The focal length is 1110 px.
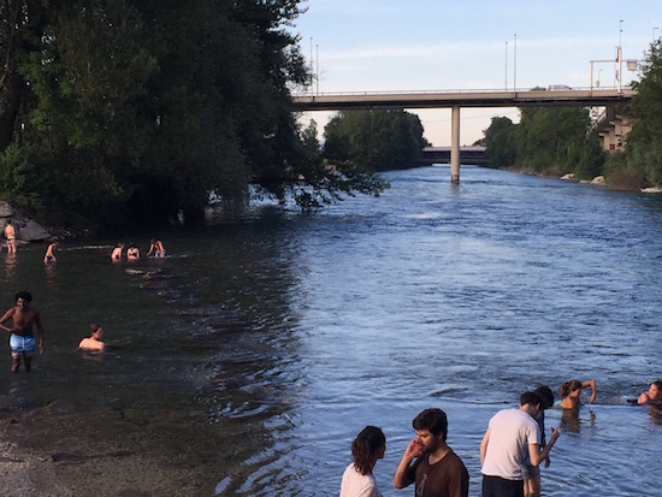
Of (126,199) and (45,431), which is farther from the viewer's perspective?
(126,199)

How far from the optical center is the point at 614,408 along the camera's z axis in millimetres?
18249

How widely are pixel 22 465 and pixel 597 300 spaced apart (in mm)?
20401

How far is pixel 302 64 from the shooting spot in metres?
60.7

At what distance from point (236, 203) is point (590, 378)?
40.6 meters

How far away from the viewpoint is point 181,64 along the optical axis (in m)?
46.3

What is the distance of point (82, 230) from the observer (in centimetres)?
4684

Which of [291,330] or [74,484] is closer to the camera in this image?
[74,484]

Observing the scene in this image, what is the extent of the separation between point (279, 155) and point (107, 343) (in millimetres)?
37047

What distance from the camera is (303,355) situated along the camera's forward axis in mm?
22758

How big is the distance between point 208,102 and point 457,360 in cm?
2977

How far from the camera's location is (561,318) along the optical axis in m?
27.9

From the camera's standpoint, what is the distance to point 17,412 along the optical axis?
680 inches

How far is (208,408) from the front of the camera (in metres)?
17.8

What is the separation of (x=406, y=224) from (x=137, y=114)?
2004cm

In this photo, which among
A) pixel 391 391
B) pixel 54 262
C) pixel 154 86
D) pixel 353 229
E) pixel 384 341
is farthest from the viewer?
pixel 353 229

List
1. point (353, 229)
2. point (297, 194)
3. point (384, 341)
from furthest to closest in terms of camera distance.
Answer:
1. point (297, 194)
2. point (353, 229)
3. point (384, 341)

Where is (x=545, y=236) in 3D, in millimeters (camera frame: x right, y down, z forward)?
(10368, -578, 52820)

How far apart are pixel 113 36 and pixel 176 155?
730 centimetres

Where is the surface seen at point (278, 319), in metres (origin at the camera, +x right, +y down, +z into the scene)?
(-1.26, 1.73, 27.24)

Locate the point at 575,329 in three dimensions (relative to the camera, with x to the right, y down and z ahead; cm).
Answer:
(586, 193, 2620)

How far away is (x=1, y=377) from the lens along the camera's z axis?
1982cm

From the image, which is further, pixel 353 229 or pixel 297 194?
pixel 297 194
